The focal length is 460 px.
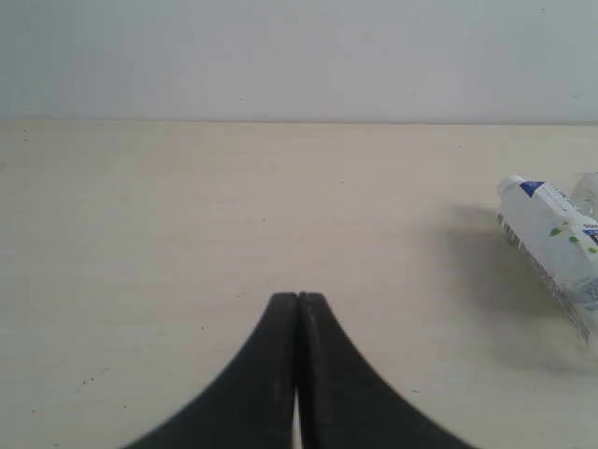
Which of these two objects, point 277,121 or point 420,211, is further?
point 277,121

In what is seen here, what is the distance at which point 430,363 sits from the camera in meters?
0.32

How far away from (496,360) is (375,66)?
45.8cm

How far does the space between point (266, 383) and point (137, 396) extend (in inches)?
10.19

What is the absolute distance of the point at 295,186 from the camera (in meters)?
0.52

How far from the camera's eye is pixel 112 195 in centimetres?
49.8

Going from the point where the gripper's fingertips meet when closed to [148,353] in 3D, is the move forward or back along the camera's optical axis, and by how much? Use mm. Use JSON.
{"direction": "forward", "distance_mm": 205}

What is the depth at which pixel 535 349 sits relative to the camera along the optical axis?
337mm

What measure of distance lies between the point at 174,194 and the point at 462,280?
305mm

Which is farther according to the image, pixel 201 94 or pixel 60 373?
pixel 201 94

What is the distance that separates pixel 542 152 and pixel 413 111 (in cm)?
18.8

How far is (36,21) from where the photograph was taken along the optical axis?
0.60 metres

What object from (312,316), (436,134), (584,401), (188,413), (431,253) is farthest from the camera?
(436,134)

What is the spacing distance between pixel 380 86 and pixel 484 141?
0.547ft

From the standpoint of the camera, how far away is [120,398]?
11.62 inches

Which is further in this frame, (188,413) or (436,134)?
(436,134)

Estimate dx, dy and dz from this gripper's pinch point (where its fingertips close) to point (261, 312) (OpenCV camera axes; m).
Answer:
(-0.029, 0.053, 0.239)

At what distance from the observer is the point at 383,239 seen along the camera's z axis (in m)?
0.44

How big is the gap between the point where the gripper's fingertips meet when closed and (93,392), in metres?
0.24

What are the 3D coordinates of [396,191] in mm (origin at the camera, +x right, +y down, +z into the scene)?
(112, -14, 517)

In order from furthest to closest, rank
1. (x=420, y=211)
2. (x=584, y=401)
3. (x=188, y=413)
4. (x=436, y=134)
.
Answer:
(x=436, y=134), (x=420, y=211), (x=584, y=401), (x=188, y=413)

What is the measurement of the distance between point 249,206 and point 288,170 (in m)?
0.09

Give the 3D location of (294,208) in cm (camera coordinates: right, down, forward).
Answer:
(-0.2, 0.5, 48.3)

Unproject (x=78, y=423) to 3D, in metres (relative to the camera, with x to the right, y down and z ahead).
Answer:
(-0.132, 0.132, 0.281)

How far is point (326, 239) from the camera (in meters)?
0.44

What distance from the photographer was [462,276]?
40.0 centimetres

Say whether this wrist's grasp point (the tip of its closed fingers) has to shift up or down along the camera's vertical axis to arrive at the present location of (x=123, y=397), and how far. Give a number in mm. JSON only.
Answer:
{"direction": "down", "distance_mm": 91}
